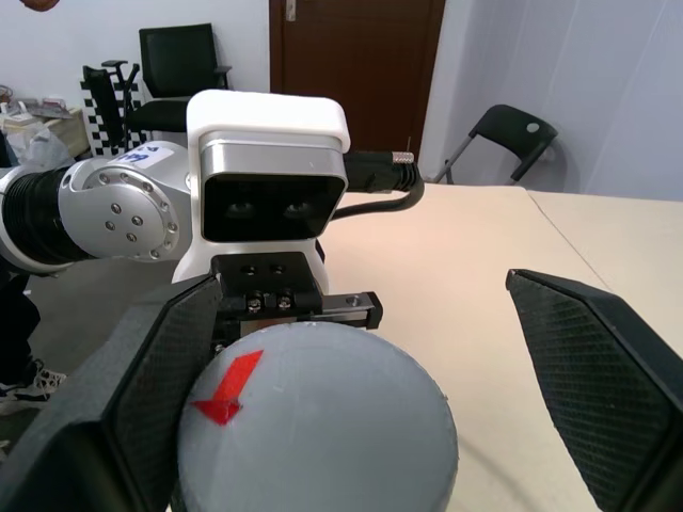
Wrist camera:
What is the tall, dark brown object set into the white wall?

A door

If you stretched a string from the spot at (321, 428) straight to pixel (594, 415), how long would it be in millimetres? Roughly is fine. Spell it out.

forty-five millimetres

how far away is the spot at (321, 428) from the camera in this shot
Measure in millimetres. Roughly is fine. Spell it out.

seventy millimetres

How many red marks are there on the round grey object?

There is one red mark, shaped somewhat like an arrow.

What distance separates pixel (605, 485) from the camera in millimetres? Roughly is fine. Spell it out.

sixty-six millimetres

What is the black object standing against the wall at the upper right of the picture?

It is a chair.

